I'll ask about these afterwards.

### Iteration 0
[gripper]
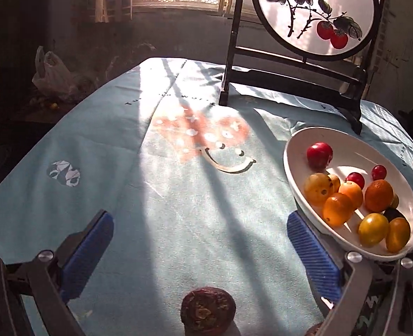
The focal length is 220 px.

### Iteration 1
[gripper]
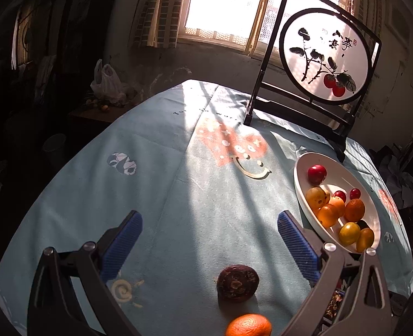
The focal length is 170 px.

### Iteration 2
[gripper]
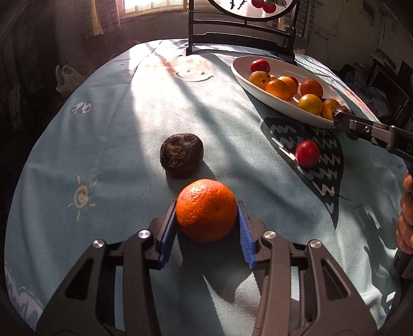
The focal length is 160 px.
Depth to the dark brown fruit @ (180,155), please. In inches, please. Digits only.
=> 5
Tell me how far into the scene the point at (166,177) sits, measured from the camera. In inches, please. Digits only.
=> 6
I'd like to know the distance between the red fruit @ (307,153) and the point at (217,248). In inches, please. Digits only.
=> 5
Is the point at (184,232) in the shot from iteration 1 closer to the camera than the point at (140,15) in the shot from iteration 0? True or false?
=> True
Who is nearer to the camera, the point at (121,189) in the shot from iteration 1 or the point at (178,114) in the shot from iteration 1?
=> point at (121,189) in the shot from iteration 1
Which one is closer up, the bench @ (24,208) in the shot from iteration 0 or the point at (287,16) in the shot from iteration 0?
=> bench @ (24,208) in the shot from iteration 0
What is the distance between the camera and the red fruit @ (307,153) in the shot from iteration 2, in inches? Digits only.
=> 6
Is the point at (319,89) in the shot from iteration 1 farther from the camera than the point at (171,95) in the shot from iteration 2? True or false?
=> True
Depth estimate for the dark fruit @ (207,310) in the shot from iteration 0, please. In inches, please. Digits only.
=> 5
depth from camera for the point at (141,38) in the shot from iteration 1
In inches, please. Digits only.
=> 27
